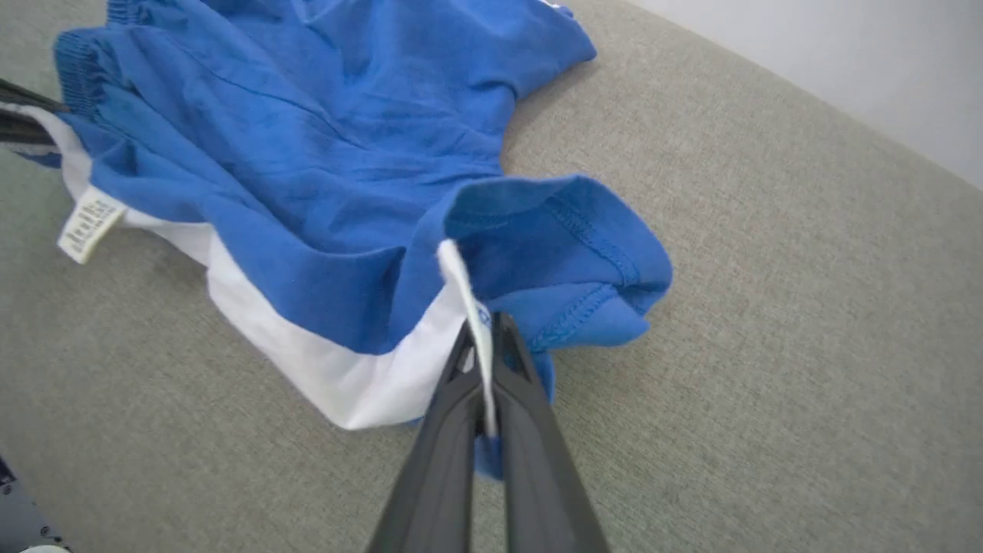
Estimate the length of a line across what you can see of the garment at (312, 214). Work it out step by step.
Real size ≈ 19.1 cm
Edge pixels: (127, 214), (633, 214)
Apparent size = 633 − 127 = 506 px
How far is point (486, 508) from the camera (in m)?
0.140
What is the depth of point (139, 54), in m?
0.175
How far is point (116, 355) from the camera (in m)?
0.159
